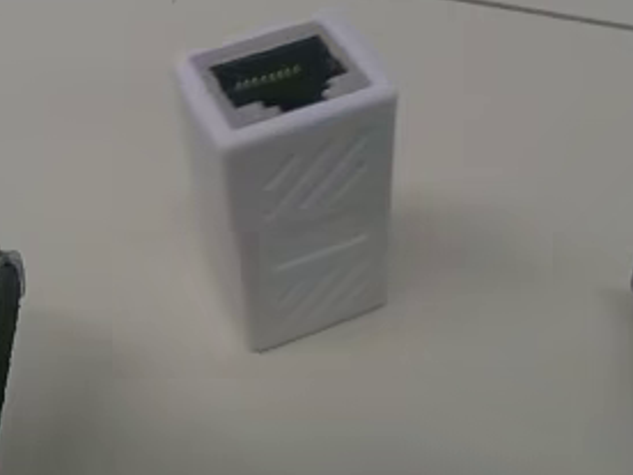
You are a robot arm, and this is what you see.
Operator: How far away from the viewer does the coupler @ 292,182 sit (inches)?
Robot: about 3.8 in
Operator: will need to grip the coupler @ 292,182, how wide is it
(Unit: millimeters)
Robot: about 19 mm
